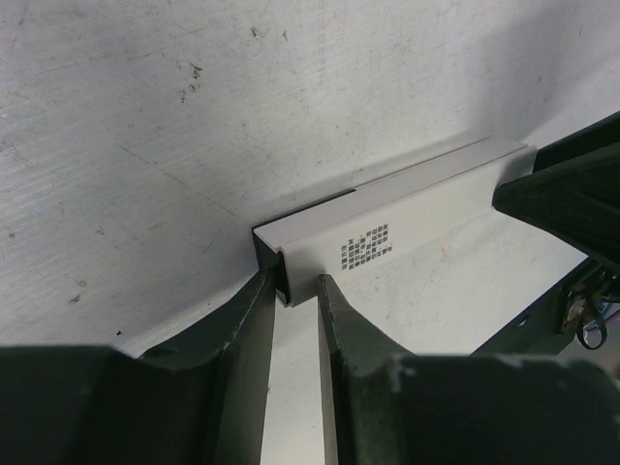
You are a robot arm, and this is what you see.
**Relative to where the hand is now, is the slim white remote at <417, 203> left or right?**
Right for the slim white remote at <417, 203>.

**Need depth of the slim white remote at <417, 203> from the camera. Roughly is fine.**
Approximately 16 cm.

